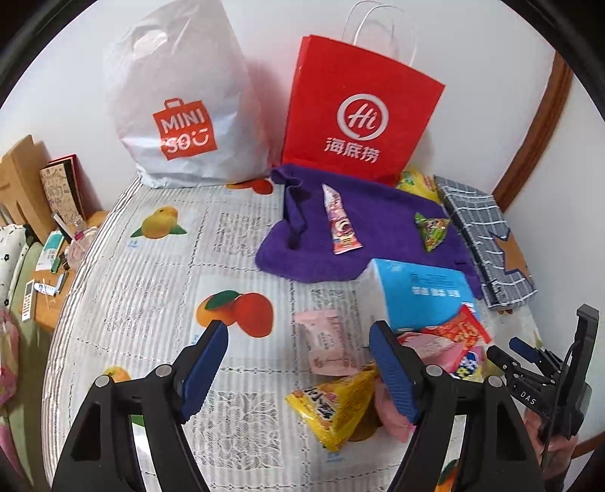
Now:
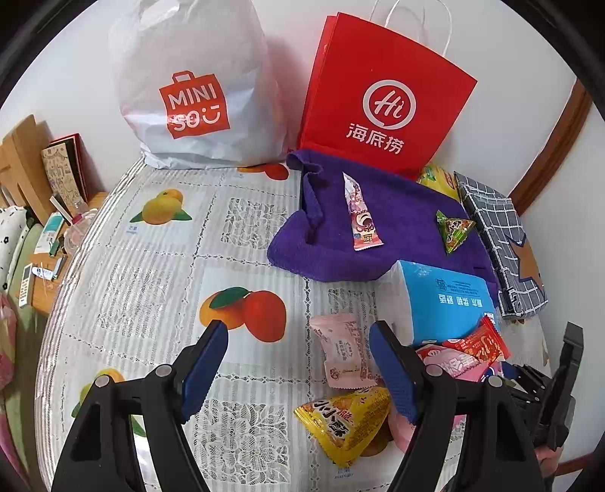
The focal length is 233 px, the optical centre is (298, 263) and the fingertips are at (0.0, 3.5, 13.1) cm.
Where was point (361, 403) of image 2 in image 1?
[344, 385]
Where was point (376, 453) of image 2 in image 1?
[365, 438]
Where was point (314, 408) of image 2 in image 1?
[304, 394]
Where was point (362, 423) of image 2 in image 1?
[346, 403]
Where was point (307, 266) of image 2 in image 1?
[291, 270]
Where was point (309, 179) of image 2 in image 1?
[290, 192]
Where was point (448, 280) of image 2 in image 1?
[422, 274]
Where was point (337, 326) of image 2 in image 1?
[319, 320]
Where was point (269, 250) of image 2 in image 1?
[256, 257]
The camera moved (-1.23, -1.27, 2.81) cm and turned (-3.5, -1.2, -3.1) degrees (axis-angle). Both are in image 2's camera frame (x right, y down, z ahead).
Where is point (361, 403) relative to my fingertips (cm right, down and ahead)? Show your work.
In image 1: (344, 385)
Lens distortion: too large to triangulate
Estimated depth: about 15.1 cm
Right of the camera: about 4.8 cm
Down from the camera: about 10.8 cm
Offset = (right, down, depth) - fingertips = (4.8, 10.8, 15.1) - (0.0, 3.5, 13.1) = (4.8, 7.3, 2.0) cm
Is that point where the fingertips would close? no
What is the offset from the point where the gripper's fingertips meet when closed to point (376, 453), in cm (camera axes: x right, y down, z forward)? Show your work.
In image 1: (365, 438)
Lens distortion: too large to triangulate
Estimated depth: about 15.0 cm
Right of the camera: about 7.1 cm
Down from the camera: about 17.3 cm
Offset = (right, down, depth) - fingertips = (7.1, 17.3, 15.0) - (0.0, 3.5, 13.1) = (7.1, 13.8, 1.9) cm
Is that point where the fingertips would close? no
